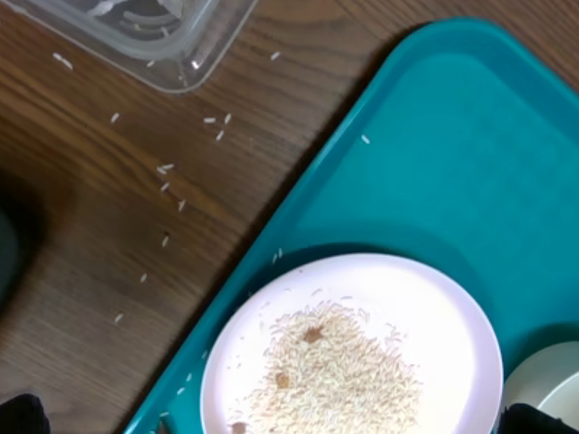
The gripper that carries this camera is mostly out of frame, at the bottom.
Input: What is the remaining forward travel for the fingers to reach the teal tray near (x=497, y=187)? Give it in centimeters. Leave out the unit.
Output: 20.0
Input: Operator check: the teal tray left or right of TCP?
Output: right
